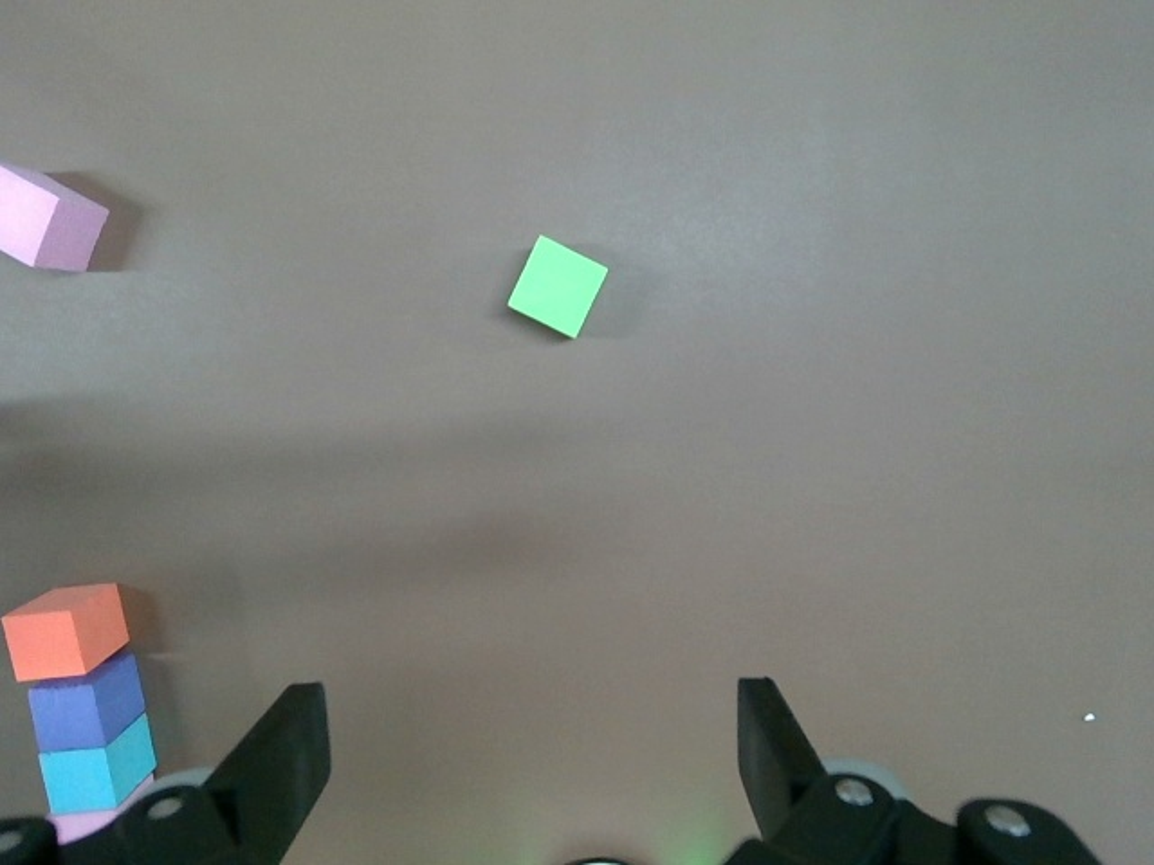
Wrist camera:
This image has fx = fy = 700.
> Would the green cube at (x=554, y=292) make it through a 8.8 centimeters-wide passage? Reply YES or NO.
YES
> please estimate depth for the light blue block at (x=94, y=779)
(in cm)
60.7 centimeters
